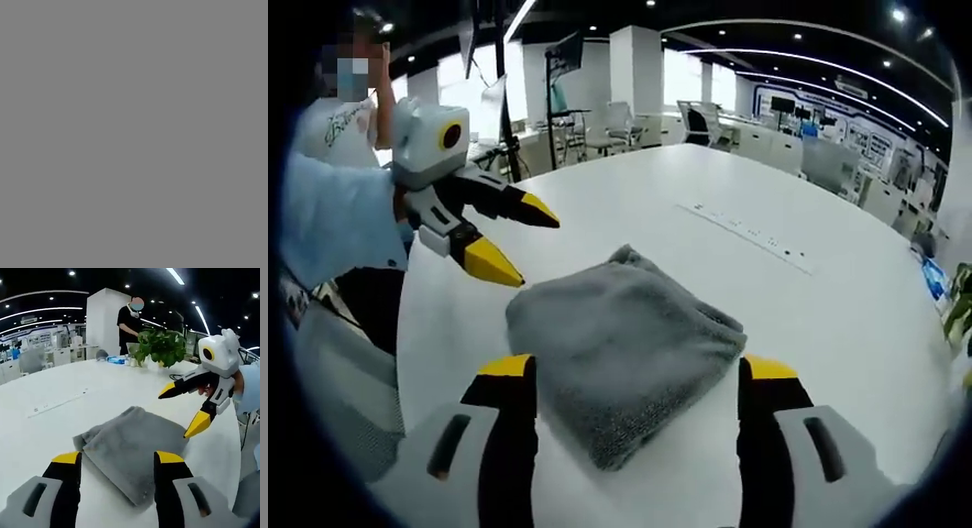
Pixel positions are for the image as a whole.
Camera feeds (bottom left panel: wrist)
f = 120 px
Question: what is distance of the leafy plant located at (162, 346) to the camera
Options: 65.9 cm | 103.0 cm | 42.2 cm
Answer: 65.9 cm

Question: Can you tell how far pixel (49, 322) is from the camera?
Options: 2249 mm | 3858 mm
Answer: 3858 mm

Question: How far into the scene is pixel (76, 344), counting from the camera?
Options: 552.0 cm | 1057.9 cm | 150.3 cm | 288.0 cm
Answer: 288.0 cm

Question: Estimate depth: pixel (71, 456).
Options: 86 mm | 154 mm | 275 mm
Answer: 86 mm

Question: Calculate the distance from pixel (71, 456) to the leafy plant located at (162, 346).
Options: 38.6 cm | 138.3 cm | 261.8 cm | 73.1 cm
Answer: 73.1 cm

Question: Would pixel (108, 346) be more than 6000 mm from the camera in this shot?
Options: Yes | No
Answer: No

